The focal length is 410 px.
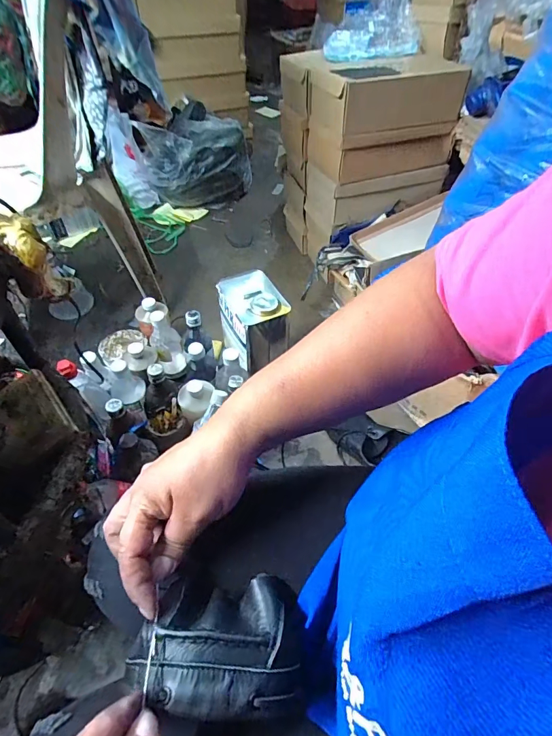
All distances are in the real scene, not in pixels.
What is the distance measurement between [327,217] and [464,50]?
0.470m

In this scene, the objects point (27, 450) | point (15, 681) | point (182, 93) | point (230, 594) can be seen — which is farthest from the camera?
point (182, 93)

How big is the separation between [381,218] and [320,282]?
22.7cm

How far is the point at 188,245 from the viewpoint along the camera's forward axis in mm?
1339

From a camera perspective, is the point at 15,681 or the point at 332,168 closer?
the point at 15,681

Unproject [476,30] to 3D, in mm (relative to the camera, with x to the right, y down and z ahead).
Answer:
(444, -749, 902)

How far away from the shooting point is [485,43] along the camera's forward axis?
0.916m

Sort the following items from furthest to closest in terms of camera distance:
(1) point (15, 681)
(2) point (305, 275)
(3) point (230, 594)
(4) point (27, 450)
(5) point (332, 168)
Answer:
(2) point (305, 275) > (5) point (332, 168) > (1) point (15, 681) > (4) point (27, 450) > (3) point (230, 594)

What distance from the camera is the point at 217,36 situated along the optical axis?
1.426 meters

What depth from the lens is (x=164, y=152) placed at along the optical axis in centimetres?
136.1

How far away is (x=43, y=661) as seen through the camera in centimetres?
61.6

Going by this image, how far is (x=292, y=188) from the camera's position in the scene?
1236 millimetres

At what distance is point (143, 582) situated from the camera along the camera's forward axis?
26.3 centimetres

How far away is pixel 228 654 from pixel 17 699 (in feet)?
1.911

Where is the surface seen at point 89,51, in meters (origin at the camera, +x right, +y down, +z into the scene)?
(-0.316, -0.536, 0.689)

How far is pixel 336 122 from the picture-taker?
33.95 inches

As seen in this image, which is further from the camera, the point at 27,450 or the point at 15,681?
the point at 15,681

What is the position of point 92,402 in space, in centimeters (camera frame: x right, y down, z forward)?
(-36.4, 6.8, 80.4)

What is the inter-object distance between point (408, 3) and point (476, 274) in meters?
1.174

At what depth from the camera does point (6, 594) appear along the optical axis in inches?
20.92

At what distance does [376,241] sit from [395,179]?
6.02 inches

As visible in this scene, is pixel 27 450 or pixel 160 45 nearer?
pixel 27 450

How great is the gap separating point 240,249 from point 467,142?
0.695m
